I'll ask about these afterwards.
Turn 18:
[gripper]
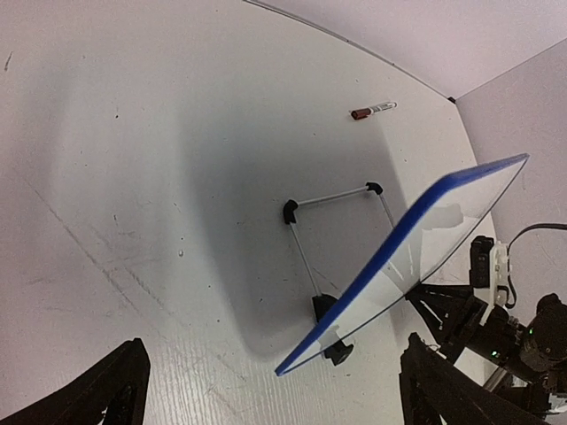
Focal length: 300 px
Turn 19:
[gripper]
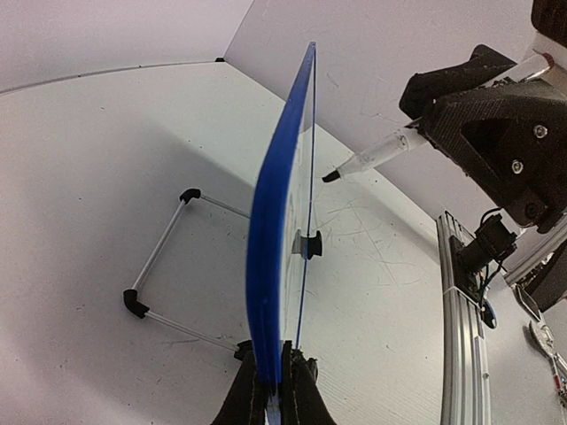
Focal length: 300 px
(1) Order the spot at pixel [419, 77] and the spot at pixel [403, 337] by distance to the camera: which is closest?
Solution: the spot at pixel [419, 77]
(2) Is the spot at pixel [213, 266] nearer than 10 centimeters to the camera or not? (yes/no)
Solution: no
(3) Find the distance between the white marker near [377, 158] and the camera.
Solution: 11.1 centimeters
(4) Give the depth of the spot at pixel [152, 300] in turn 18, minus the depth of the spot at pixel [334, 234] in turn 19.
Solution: -21.7 centimeters
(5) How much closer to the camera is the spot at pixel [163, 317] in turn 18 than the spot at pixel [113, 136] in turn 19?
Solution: 12.2 centimeters
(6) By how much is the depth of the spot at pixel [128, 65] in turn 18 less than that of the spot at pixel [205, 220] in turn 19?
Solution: 6.5 centimeters
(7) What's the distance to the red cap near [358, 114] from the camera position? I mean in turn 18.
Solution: 42.2 centimeters
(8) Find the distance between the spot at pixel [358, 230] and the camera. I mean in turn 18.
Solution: 36.0 centimeters
